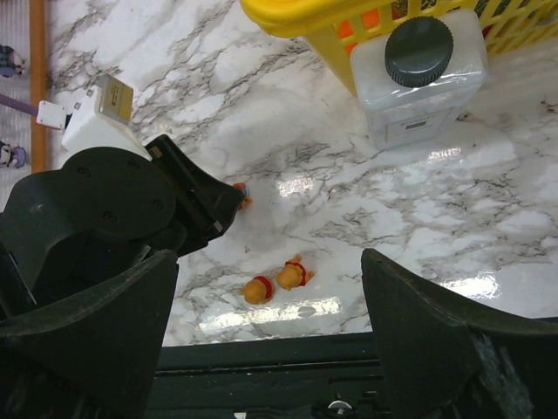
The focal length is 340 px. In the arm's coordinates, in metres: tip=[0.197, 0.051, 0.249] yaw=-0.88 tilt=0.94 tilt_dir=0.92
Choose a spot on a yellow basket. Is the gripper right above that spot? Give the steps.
Yellow basket: pixel (359, 25)
Going straight down, the gripper lands at: (343, 234)
Error right in the image ≈ 0.038 m
Error up in the image ≈ 0.126 m
Image right, in the arm's axes = (cos(yaw), sin(yaw)) = (cos(-0.88), sin(-0.88)) = (0.637, -0.771)
Image up, in the arm's axes = (-sin(yaw), cos(yaw)) = (0.771, 0.637)
Move = error right × image right + error up × image up = 0.038 × (0.637, -0.771) + 0.126 × (0.771, 0.637) = (0.121, 0.051) m
Target = tip + move = (0.197, 0.051) + (0.121, 0.051) = (0.318, 0.102) m
Length of the move = √(0.121² + 0.051²) = 0.131 m
Lined up (within 0.02 m)? 0.131 ≥ 0.02, so no
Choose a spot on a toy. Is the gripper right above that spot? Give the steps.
Toy: pixel (293, 277)
Going straight down, the gripper lands at: (343, 234)
Error right in the image ≈ -0.045 m
Error up in the image ≈ -0.041 m
Image right, in the arm's axes = (cos(yaw), sin(yaw)) = (cos(-0.88), sin(-0.88)) = (0.637, -0.771)
Image up, in the arm's axes = (-sin(yaw), cos(yaw)) = (0.771, 0.637)
Move = error right × image right + error up × image up = -0.045 × (0.637, -0.771) + (-0.041) × (0.771, 0.637) = (-0.060, 0.009) m
Target = tip + move = (0.197, 0.051) + (-0.060, 0.009) = (0.137, 0.060) m
Length of the move = √((-0.060)² + 0.009²) = 0.061 m
Lined up (within 0.02 m)? 0.061 ≥ 0.02, so no
